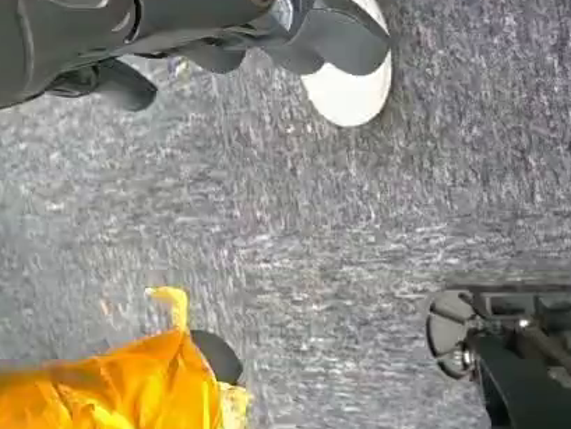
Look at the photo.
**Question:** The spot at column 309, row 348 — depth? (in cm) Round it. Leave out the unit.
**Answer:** 76

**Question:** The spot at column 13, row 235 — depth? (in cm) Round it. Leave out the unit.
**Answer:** 100

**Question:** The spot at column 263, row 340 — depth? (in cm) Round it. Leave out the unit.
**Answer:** 79

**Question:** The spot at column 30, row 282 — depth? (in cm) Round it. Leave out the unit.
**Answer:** 101

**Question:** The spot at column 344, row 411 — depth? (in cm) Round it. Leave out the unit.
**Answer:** 75

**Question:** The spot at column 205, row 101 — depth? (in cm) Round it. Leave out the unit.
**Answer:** 75

